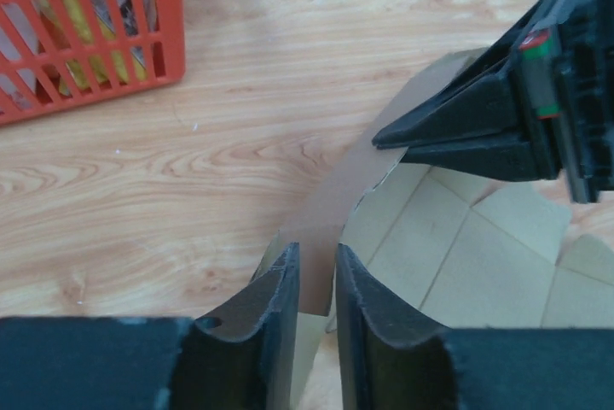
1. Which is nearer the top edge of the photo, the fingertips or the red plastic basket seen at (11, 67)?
the red plastic basket seen at (11, 67)
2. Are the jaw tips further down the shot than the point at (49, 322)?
no
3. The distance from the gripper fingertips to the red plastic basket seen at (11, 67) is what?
approximately 0.242 meters
